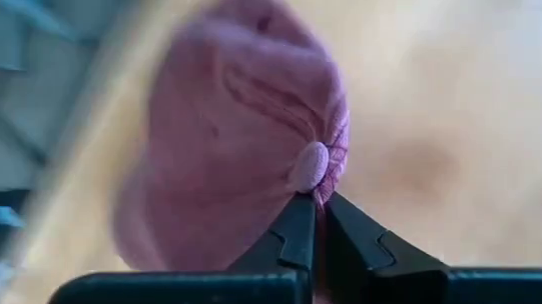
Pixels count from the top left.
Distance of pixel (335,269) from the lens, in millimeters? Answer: The depth is 81 mm.
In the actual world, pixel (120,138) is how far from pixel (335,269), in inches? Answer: Roughly 9.5 in.
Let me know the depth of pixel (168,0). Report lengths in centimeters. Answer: The depth is 25.3 cm.
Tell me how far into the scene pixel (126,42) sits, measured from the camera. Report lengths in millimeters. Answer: 267 mm or so.
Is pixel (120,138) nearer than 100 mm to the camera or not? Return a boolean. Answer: False
